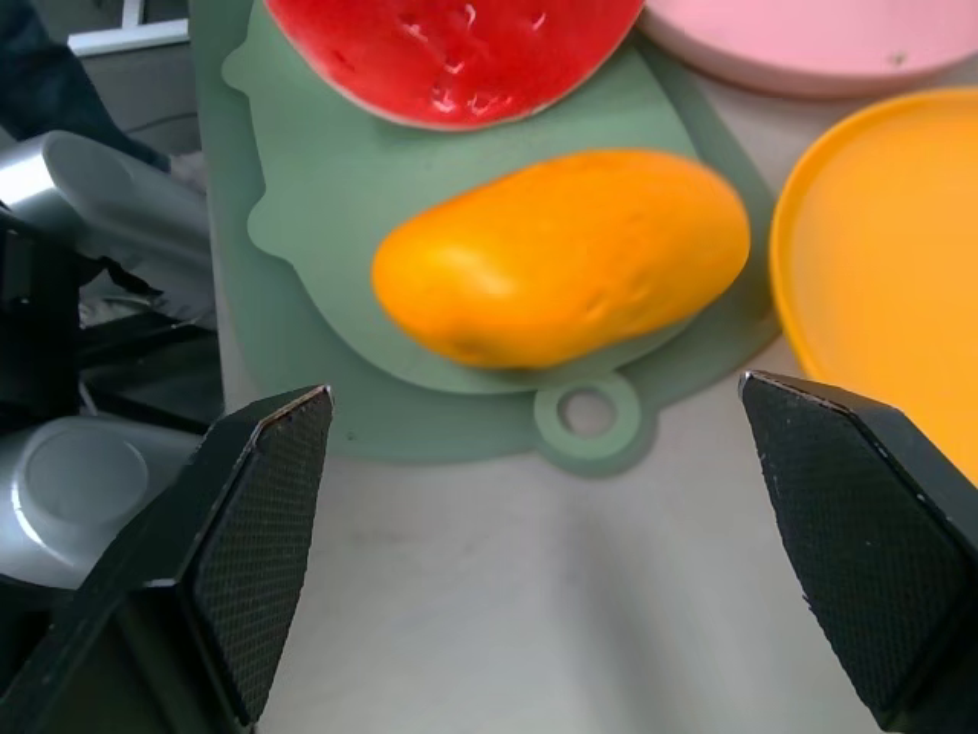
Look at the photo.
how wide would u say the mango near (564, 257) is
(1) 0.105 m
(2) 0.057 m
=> (2) 0.057 m
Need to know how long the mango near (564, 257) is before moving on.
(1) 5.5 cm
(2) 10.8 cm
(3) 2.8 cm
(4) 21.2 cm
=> (2) 10.8 cm
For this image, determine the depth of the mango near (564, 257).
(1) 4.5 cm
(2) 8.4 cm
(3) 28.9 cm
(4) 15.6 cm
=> (4) 15.6 cm
